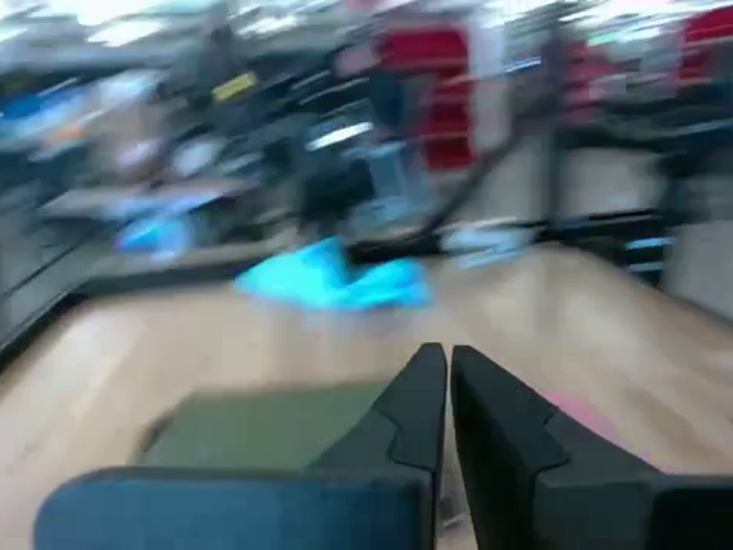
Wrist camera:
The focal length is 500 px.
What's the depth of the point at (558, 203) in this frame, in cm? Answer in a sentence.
The distance from the camera to the point at (558, 203) is 77.1 centimetres.

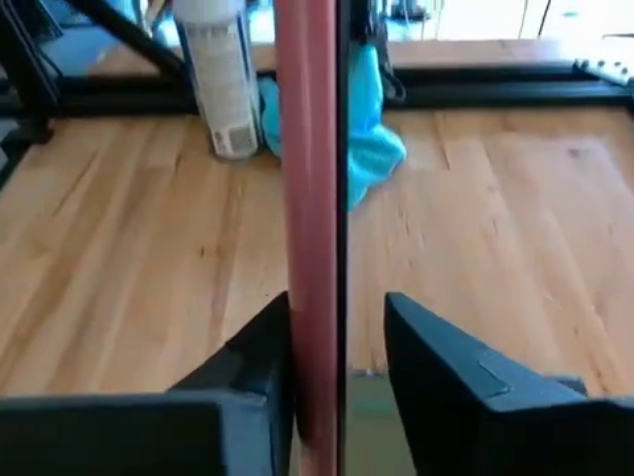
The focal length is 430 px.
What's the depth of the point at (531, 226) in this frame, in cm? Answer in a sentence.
The distance from the camera to the point at (531, 226) is 40.9 centimetres.

